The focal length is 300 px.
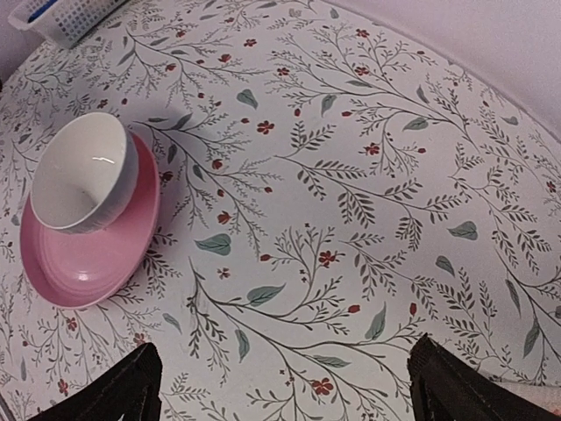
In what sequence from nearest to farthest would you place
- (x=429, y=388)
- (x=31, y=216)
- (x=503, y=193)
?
(x=429, y=388) < (x=503, y=193) < (x=31, y=216)

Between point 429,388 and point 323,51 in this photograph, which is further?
point 323,51

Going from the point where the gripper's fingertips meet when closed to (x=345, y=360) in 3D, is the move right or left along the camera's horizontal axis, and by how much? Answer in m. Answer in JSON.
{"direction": "right", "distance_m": 0.049}

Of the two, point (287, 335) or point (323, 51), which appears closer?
point (287, 335)

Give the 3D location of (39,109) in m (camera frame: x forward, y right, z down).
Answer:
(0.357, -0.398, -0.162)

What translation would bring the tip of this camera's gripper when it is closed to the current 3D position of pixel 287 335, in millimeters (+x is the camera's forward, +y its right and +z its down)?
(130, 3, 49)

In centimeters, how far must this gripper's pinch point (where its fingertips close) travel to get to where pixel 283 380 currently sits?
14.4

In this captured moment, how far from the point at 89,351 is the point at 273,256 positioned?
0.208m

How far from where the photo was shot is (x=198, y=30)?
1.197 ft

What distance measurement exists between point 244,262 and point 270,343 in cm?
7.1

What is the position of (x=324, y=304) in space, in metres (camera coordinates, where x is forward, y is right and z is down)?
(0.229, 0.034, 0.077)

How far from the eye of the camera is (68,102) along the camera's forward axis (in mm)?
349

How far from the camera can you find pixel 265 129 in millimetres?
291

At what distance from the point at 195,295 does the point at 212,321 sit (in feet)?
0.088

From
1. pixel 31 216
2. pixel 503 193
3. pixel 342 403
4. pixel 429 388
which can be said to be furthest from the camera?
pixel 31 216

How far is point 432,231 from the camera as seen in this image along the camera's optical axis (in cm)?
24.0

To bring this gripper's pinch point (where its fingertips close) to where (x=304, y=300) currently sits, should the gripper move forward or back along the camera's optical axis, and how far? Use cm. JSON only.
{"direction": "forward", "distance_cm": 13.9}

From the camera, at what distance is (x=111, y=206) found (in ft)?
0.700

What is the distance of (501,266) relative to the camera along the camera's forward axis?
0.727ft

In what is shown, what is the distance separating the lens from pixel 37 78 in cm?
39.4

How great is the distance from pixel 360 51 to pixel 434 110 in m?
0.116

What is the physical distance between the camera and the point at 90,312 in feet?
0.791

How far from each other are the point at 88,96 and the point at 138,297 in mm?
300

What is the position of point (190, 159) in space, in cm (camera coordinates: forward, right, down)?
(28.7, -9.2, -4.9)

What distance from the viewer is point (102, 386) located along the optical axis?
62 mm

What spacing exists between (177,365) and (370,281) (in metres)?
0.178

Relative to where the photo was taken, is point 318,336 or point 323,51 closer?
point 318,336
